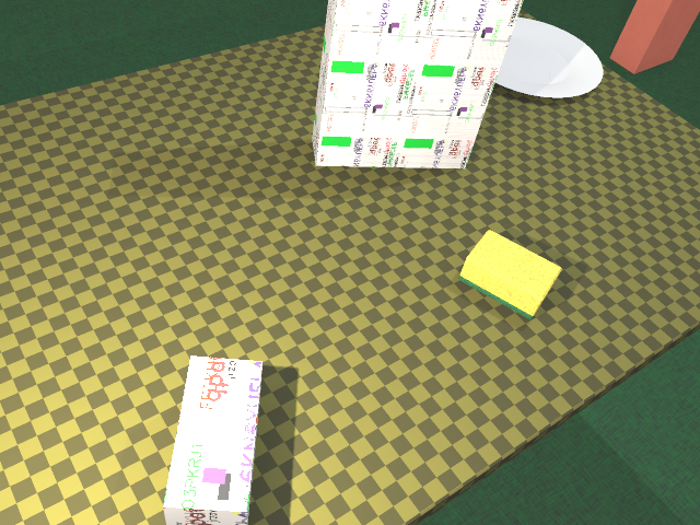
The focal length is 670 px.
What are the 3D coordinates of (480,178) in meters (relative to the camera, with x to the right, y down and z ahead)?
(0.172, -0.110, 0.893)

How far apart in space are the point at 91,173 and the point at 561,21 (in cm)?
236.8

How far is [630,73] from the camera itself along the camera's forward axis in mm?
2489

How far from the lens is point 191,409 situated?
21.28 inches

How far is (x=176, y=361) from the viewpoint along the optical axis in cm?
64.8

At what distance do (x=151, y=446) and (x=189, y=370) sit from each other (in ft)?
0.280

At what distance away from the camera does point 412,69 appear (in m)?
0.773

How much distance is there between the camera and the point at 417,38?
744 mm

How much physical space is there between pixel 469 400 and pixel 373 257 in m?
0.200

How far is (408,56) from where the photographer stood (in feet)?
2.491

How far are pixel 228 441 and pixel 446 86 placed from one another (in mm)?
489

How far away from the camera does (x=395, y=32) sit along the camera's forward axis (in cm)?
73.4

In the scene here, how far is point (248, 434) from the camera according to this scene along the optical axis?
53.3 centimetres

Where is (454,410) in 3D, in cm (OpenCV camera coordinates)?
(10.1, 14.4, 65.5)

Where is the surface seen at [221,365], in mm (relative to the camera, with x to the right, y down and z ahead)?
(-110, 88, 571)

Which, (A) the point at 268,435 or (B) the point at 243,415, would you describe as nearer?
(B) the point at 243,415

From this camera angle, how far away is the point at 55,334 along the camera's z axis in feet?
2.129

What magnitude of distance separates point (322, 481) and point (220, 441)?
11.2 centimetres

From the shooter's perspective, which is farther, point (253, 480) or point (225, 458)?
point (253, 480)

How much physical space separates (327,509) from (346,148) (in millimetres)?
449
